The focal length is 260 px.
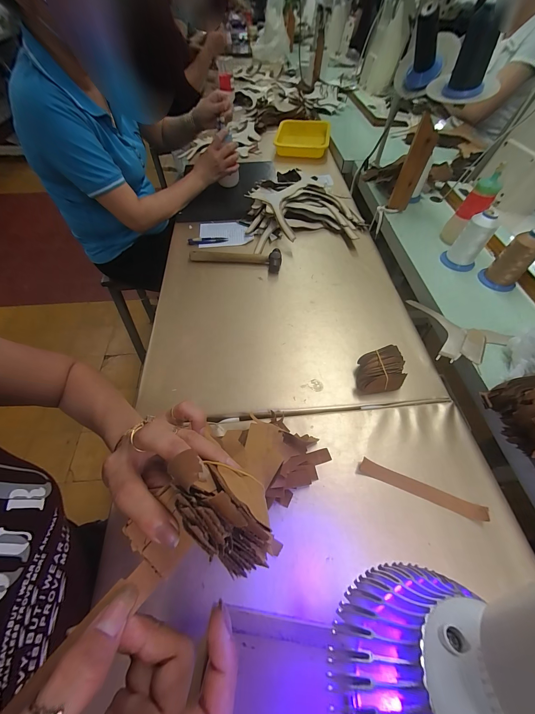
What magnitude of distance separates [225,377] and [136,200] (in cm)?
50.4

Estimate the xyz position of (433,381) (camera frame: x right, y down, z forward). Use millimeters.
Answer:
(289, 43, 455)

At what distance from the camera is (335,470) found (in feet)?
1.223

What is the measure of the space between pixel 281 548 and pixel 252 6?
2585 millimetres

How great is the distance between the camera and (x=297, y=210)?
672mm

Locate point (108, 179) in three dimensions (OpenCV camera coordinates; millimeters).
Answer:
(-351, -391, 578)

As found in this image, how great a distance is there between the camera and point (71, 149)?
523 millimetres

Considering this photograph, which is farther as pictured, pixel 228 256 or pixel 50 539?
pixel 228 256

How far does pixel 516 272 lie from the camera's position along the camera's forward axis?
50.2 centimetres

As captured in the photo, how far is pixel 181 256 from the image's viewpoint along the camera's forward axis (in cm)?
63.2

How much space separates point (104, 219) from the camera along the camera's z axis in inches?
26.93

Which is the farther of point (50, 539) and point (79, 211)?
point (79, 211)

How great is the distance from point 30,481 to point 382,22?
154.4 cm

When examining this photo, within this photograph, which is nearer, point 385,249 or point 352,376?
point 352,376

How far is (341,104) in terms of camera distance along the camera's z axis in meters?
0.968

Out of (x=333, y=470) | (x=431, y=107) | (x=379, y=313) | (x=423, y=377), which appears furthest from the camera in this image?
(x=431, y=107)

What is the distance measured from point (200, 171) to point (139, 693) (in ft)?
2.812

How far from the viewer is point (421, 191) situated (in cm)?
70.0

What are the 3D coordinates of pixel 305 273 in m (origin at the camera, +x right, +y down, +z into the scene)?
(0.087, -0.191, 0.601)

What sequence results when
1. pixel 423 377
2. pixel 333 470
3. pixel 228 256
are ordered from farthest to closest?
pixel 228 256 > pixel 423 377 > pixel 333 470

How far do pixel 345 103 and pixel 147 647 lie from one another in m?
1.442

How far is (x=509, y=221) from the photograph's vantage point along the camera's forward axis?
652 millimetres

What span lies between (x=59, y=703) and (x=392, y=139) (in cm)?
132.3
